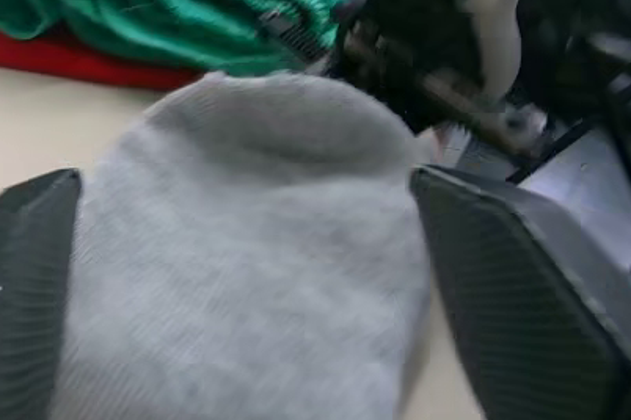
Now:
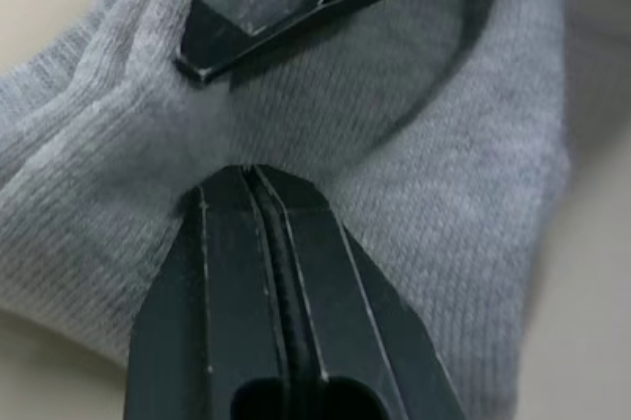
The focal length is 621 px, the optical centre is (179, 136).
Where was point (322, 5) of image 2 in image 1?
moved
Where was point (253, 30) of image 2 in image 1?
moved
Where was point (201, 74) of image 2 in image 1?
moved
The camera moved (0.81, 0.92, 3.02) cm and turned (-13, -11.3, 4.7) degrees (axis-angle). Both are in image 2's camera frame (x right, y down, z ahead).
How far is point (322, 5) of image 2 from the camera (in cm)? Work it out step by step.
Match in image 1: it moved, so can't triangulate
Depth by eye ≈ 9.3 cm
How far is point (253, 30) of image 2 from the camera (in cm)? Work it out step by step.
Match in image 1: it moved, so can't triangulate
Depth by eye ≈ 9.2 cm
